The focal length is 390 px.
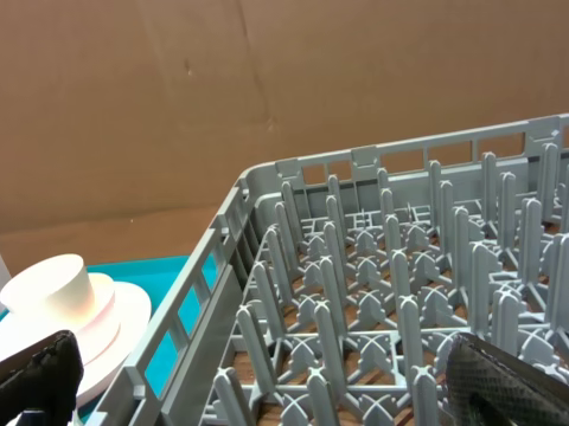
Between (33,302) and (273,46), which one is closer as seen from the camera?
(33,302)

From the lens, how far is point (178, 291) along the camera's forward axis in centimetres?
27.5

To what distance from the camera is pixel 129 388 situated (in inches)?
8.49

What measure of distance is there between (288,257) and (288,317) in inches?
3.09

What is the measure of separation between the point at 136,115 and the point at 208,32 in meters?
0.185

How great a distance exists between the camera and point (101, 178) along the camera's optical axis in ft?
2.291

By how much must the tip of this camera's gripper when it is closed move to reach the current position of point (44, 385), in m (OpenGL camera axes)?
(-0.045, -0.002, 0.017)

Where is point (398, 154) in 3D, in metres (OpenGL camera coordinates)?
(0.146, 0.075, -0.502)

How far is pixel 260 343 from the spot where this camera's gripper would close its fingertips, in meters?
0.185

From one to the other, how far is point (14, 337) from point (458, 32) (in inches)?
23.66

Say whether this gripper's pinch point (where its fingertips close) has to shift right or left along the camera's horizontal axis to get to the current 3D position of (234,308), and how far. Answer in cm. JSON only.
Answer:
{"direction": "left", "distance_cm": 4.3}

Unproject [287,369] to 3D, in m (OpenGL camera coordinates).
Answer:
(0.002, -0.128, -0.314)

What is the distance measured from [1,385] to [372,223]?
44.0 centimetres

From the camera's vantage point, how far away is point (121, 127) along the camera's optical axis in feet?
2.093

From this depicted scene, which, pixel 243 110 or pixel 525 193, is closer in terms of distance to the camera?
pixel 525 193

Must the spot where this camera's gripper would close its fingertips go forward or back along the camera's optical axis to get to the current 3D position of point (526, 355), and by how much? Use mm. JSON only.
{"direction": "forward", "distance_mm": 164}

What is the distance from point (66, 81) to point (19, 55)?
0.091 meters

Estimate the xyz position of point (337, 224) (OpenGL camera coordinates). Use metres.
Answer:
(0.059, -0.013, -0.442)

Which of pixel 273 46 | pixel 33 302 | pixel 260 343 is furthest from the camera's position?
pixel 273 46

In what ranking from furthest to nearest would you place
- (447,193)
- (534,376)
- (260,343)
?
(447,193)
(260,343)
(534,376)

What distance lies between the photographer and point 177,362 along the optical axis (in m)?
0.265

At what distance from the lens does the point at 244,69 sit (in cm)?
55.5

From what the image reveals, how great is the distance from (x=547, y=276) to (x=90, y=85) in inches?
26.07

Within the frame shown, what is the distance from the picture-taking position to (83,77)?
607mm

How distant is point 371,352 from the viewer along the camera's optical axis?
291mm

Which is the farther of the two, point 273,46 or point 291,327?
point 273,46

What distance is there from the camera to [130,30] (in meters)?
0.556
